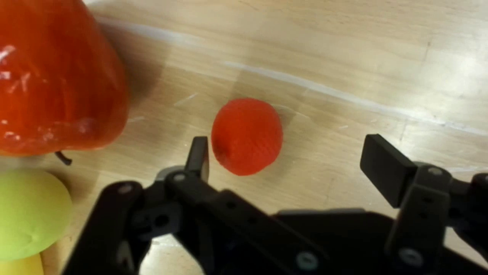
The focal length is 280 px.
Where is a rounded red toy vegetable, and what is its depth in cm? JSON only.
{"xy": [246, 129], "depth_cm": 14.6}
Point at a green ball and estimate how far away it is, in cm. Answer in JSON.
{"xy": [36, 204], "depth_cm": 18.4}
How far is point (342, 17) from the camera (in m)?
0.16
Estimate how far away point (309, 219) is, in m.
0.09
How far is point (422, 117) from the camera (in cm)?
17.2
